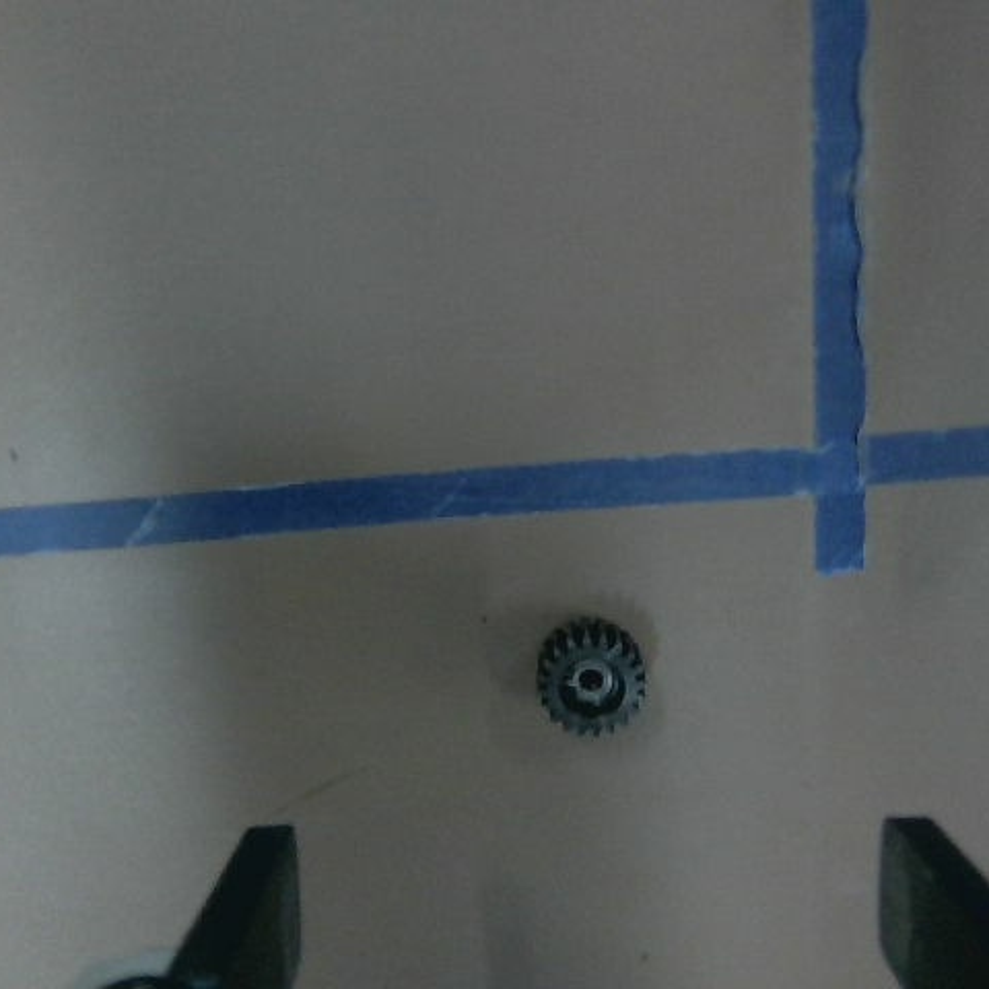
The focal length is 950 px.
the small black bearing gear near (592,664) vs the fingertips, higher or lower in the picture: higher
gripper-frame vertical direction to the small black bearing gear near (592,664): up
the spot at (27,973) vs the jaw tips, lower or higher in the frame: lower
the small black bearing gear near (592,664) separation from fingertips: 3.9 cm
